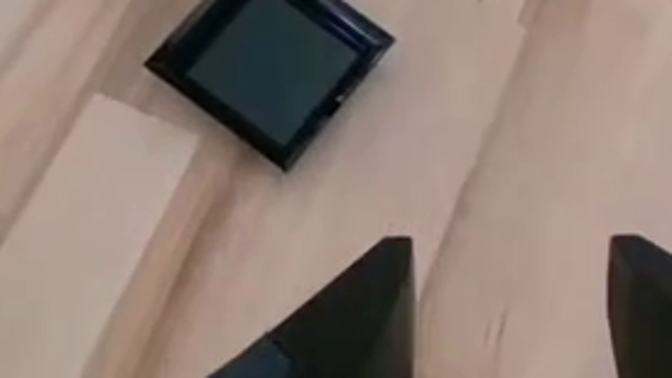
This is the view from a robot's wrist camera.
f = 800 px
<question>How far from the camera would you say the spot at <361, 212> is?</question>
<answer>11.3 inches</answer>
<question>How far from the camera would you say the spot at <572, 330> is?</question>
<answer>11.0 inches</answer>
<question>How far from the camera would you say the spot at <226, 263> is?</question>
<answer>11.1 inches</answer>
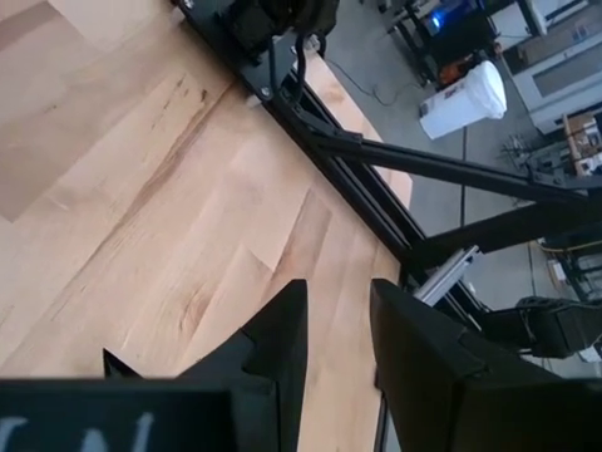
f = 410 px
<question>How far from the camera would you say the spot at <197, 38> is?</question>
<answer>16.1 inches</answer>
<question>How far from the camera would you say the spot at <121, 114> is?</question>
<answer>12.5 inches</answer>
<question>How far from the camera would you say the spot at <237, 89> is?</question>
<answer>16.9 inches</answer>
